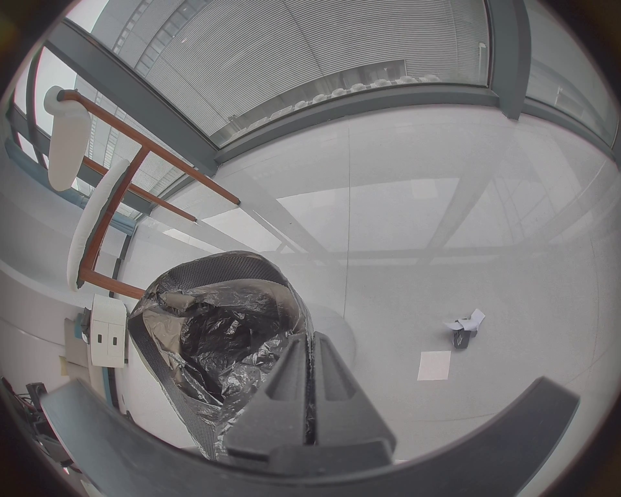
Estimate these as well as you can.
Is the spot at (230, 136) or is the spot at (374, 176) the farther one from the camera? Answer in a sentence.
Answer:
I'd go with the spot at (230, 136).
Which lies at the greater depth: the spot at (426, 217) or the spot at (390, 104)? Answer in a sentence.
Answer:
The farther one is the spot at (390, 104).
does the camera sit more than 10 cm from the spot at (432, 243)
Return a boolean.
Answer:
True
Estimate the distance from the camera to the spot at (239, 119). Round it. Tell me briefly.
Answer:
59 cm.
distance from the spot at (426, 217) to the spot at (374, 176)? Round it. Tell me briefly.
Answer:
16 cm
What's the camera's distance to the spot at (220, 223)? Round it. Tell me briefly.
Answer:
Depth: 58 cm.
